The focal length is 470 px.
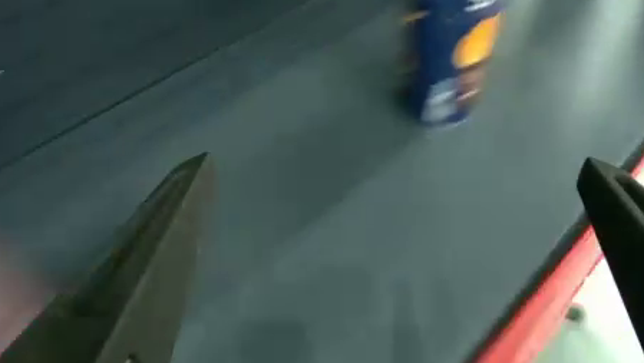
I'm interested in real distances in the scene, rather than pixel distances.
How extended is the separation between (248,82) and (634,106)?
34.1 centimetres

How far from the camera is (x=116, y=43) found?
13.14 inches

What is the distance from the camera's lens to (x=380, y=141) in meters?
0.387

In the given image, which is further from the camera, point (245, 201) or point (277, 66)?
point (277, 66)

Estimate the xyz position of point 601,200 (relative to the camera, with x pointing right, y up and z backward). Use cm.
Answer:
(7.1, -0.5, -11.3)

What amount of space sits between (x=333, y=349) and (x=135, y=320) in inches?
8.44

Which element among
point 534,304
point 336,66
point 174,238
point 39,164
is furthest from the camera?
point 336,66

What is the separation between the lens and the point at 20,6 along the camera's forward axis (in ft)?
0.933

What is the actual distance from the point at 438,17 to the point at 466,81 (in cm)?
6.2

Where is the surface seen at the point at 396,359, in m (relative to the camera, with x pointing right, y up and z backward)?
(0.045, -0.106, -0.272)

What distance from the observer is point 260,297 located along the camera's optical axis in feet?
1.007

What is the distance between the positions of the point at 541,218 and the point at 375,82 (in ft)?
0.635

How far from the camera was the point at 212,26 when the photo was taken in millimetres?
380

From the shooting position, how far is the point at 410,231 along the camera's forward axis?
328 mm

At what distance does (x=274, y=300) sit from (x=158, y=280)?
0.718ft

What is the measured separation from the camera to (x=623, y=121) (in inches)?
14.75

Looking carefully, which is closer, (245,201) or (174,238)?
(174,238)

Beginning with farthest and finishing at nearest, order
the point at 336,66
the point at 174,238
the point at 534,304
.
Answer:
the point at 336,66, the point at 534,304, the point at 174,238

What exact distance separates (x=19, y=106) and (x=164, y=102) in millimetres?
98

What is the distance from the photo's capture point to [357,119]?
405mm

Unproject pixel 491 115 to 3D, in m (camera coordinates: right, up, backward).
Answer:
(0.146, 0.056, -0.393)

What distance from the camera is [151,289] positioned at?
0.295 ft

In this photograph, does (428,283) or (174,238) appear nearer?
(174,238)
